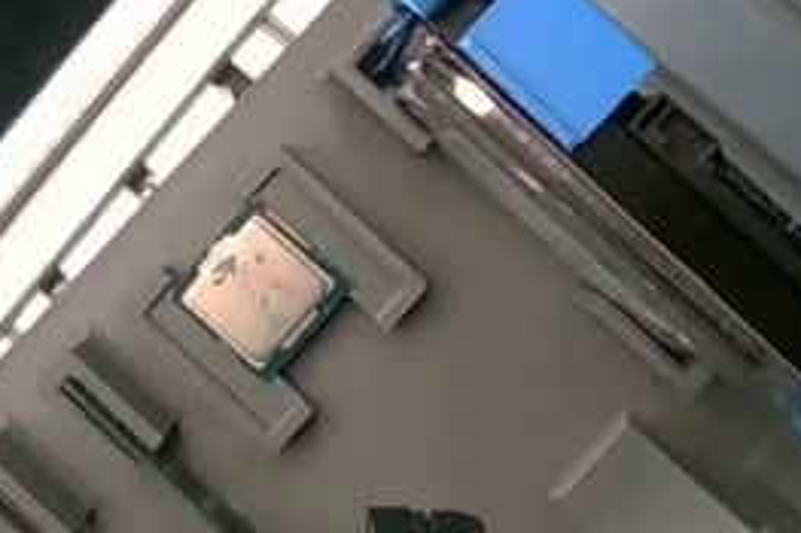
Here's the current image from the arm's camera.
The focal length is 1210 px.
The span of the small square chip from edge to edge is 0.036m.
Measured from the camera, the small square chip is 0.332m away.
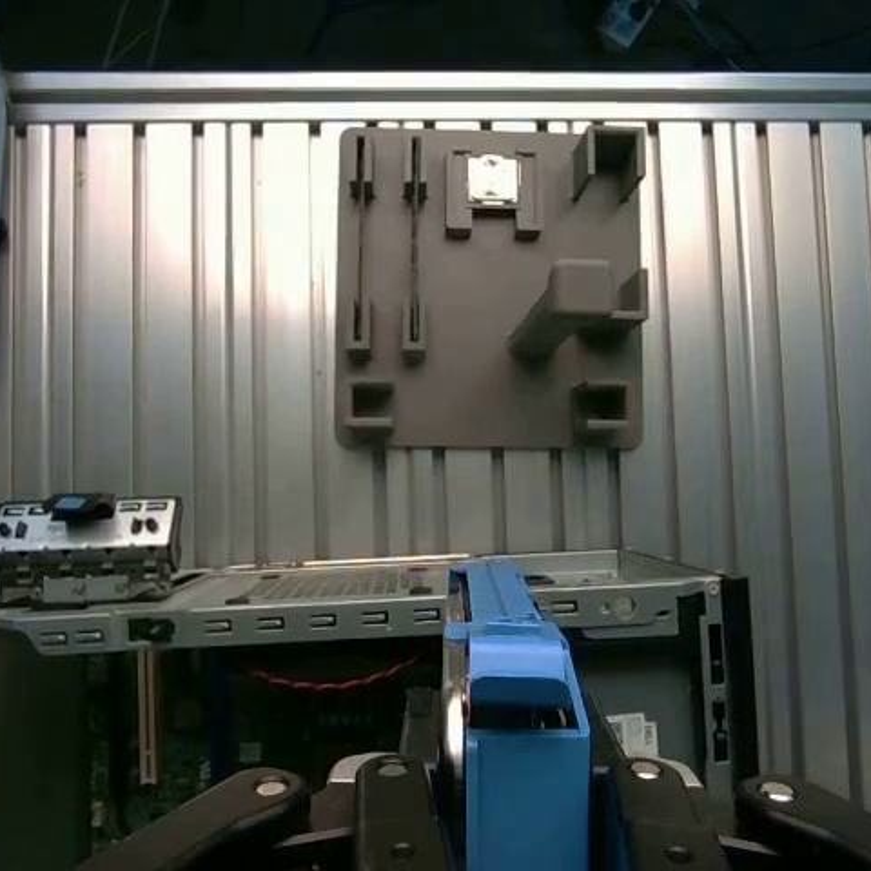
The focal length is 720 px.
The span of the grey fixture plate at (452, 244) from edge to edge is 0.200m.
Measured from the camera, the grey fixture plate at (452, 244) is 0.485m away.
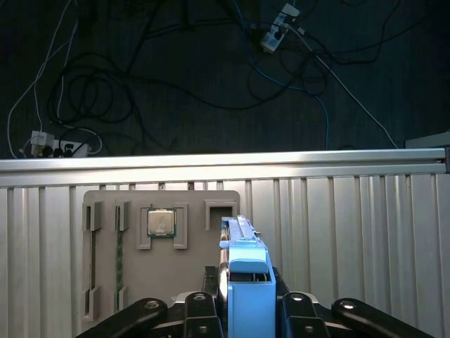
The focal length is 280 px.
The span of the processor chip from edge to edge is 0.033m.
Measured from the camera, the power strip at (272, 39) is 1.201m away.
